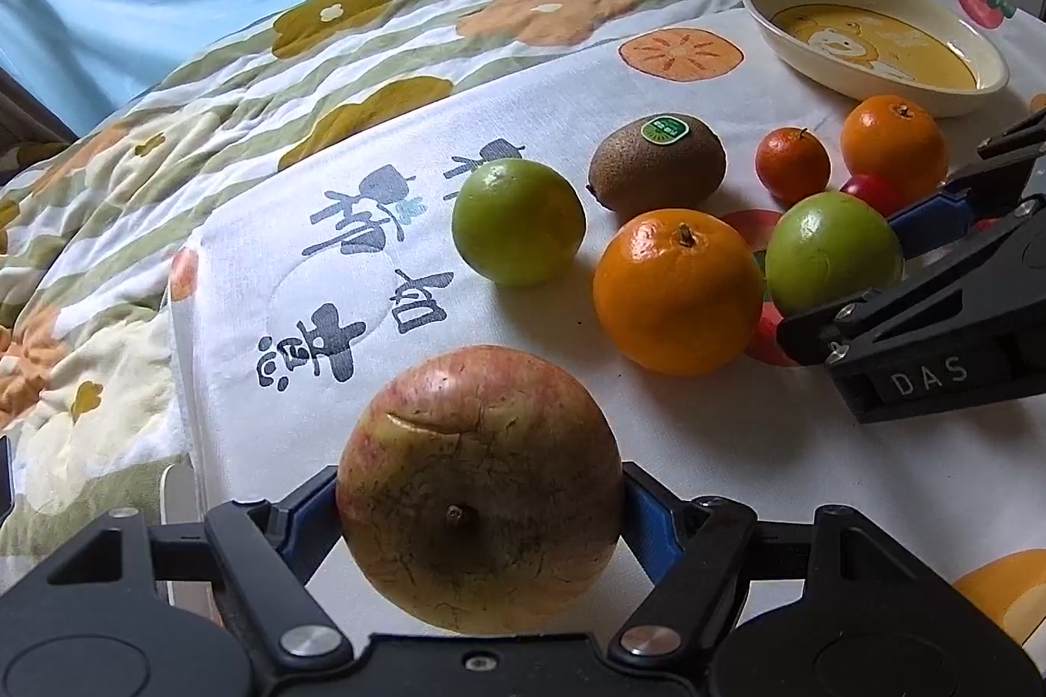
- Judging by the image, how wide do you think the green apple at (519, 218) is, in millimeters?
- 52 millimetres
